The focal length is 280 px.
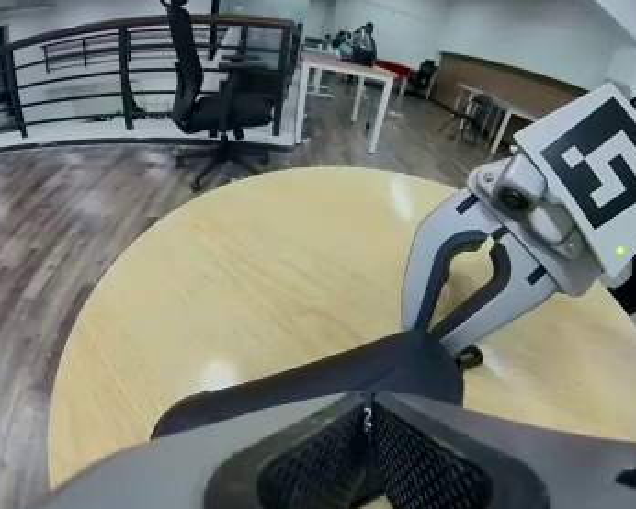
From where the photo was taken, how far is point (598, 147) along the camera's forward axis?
0.318 feet

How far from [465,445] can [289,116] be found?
9.804 feet

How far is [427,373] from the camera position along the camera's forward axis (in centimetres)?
12.3

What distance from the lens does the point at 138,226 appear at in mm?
1348

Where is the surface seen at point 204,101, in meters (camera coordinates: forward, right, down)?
(1.552, -0.709, -0.917)

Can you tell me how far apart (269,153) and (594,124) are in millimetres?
2304

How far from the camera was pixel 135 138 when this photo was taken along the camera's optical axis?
2.041 meters

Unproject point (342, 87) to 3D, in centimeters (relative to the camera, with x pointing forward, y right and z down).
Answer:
(533.7, 43.1, -353.4)

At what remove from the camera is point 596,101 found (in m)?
0.094

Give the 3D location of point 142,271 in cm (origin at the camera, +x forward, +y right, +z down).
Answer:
(22.2, -14.9, 1.4)

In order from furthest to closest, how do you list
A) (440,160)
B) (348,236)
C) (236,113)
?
(440,160)
(236,113)
(348,236)

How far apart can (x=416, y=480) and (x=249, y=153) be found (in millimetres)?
2162

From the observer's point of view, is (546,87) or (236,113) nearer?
(236,113)

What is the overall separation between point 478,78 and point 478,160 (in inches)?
106.00

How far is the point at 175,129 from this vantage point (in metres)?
2.188

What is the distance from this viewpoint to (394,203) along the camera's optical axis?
1.150ft

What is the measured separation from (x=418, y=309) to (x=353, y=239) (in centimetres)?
12.3

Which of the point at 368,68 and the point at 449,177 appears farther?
the point at 449,177

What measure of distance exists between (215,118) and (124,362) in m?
1.587

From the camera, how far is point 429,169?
2467mm

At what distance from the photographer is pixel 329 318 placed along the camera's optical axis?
0.683 feet

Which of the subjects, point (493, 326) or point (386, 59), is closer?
point (493, 326)

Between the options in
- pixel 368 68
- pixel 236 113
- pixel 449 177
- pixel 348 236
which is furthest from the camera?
pixel 449 177
